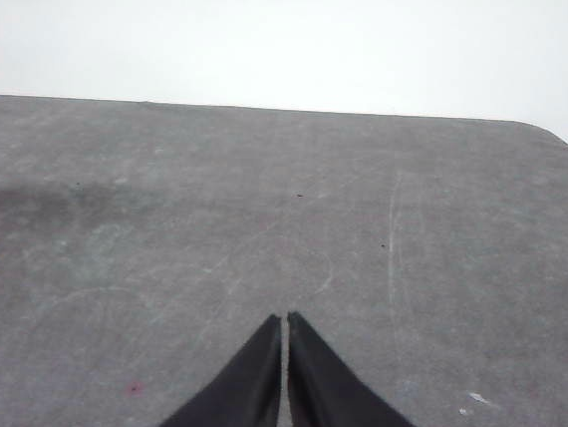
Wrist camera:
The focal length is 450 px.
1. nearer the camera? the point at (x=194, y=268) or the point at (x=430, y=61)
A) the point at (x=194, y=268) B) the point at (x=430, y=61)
A
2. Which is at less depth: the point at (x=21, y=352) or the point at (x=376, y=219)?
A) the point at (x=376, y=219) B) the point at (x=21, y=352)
B
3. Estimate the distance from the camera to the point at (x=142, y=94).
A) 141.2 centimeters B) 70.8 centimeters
B
